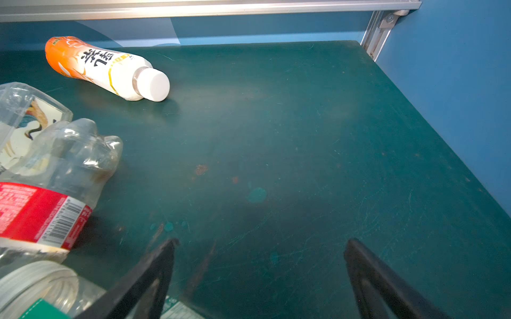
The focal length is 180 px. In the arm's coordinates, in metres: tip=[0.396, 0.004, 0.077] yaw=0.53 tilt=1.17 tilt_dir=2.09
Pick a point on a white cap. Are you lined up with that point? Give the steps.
White cap: pixel (153, 84)
Going straight down, the gripper lands at: (253, 276)
Gap right in the picture ≈ -0.140 m
Gap up in the picture ≈ 0.202 m
Picture right, in the arm's axes = (cos(yaw), sin(yaw)) = (cos(0.53), sin(0.53)) = (0.863, 0.506)
Picture up, in the arm's axes = (-sin(yaw), cos(yaw)) = (-0.506, 0.863)
Move = gap right × picture right + gap up × picture up = -0.140 × (0.863, 0.506) + 0.202 × (-0.506, 0.863) = (-0.223, 0.103) m
Target = tip + move = (0.396, 0.004) + (-0.223, 0.103) = (0.173, 0.107) m
Distance to move = √((-0.223)² + 0.103²) = 0.246 m
Lined up (within 0.02 m)? 0.246 ≥ 0.02, so no
